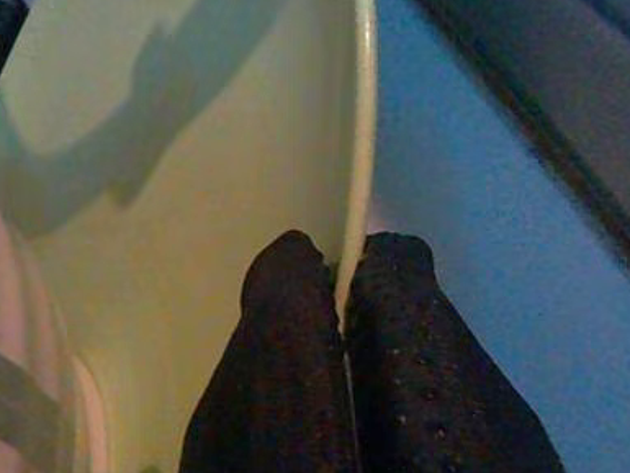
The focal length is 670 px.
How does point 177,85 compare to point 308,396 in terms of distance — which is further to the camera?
point 177,85

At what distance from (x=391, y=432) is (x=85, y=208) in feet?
0.470

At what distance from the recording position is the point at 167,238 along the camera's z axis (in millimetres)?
154

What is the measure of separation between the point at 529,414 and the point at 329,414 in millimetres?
20

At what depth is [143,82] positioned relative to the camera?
17.2 centimetres

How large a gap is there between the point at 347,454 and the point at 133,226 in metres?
0.117

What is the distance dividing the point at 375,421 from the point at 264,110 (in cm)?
7.9

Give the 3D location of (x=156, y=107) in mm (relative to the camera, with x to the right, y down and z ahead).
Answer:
(-40, -33, 165)

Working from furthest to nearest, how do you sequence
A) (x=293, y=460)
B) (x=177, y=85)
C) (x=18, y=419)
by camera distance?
(x=177, y=85) → (x=18, y=419) → (x=293, y=460)

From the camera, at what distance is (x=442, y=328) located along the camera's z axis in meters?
0.071

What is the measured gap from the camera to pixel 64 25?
0.704ft

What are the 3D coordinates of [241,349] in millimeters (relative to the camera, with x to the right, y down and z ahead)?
(-8, 12, 71)

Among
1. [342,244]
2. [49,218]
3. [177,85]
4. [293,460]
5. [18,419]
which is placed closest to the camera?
[293,460]

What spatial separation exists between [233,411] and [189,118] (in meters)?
0.102

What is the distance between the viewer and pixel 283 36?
0.128 metres

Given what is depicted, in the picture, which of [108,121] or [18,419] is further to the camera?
[108,121]

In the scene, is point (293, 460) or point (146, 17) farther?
point (146, 17)

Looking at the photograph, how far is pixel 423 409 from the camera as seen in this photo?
6.3 centimetres

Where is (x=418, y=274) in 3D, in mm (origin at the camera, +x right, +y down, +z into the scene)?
(12, 5, 80)

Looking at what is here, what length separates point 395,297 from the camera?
75 millimetres

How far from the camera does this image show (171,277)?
150 millimetres

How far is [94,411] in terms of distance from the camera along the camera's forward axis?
0.511ft
